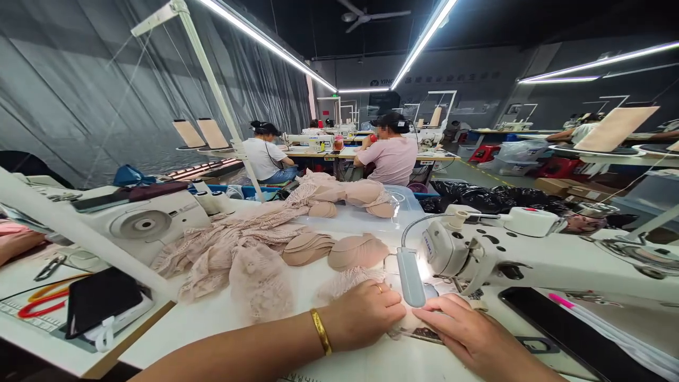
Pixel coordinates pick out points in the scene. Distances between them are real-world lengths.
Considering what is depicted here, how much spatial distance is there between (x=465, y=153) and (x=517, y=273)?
15.792ft

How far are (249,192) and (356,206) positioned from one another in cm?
63.6

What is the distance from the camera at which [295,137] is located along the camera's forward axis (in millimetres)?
1726

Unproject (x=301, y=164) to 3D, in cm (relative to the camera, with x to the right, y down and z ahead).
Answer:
(-41.8, -39.8, 183.9)

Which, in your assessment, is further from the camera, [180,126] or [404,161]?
[404,161]

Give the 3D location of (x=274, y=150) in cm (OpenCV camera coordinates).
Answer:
(-52.3, -43.2, 133.7)

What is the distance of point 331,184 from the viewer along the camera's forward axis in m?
0.591

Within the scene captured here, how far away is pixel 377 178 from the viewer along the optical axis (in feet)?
4.097

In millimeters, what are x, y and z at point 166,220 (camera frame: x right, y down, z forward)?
(-399, 90, 379)

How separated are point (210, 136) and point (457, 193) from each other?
820 millimetres

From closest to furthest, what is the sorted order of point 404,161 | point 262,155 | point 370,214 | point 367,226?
point 367,226 < point 370,214 < point 404,161 < point 262,155

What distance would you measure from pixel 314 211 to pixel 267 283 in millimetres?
276

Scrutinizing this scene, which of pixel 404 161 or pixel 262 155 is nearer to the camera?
pixel 404 161

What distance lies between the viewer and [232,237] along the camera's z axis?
0.410 metres

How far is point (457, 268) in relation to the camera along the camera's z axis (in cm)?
20.9

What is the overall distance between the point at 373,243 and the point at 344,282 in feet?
0.452

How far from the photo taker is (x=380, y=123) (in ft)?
3.616

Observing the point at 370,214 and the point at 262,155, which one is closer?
the point at 370,214

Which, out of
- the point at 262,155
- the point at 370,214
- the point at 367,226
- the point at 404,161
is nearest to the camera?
the point at 367,226

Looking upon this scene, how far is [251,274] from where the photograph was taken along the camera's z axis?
1.129 feet

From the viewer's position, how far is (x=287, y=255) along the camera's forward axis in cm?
40.0

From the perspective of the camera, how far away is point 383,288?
0.934ft

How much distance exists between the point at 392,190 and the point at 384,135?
64.3 centimetres
